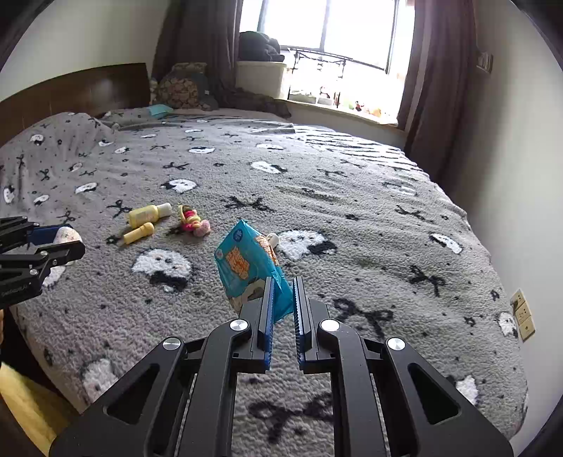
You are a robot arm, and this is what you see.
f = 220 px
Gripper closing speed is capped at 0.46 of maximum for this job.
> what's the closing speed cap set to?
0.46 of maximum
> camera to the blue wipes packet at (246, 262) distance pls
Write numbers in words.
fifteen centimetres
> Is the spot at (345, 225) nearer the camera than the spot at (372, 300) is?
no
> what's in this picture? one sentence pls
A robot gripper is over a bed with a grey patterned blanket, with a blue packet at its fingertips and a few small items lying nearby.
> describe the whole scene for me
It's a bedroom with a large bed under a bright window with dark curtains. The bed has a grey blanket with black and white patches, and some small yellowish and colourful items lie on it. Black gripper fingers are in the foreground, and part of another gripper shows at the left edge.
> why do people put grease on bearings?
Grease cuts friction and wear and helps keep out dirt and moisture.
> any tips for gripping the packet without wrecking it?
Pinch gently, don't squeeze hard.
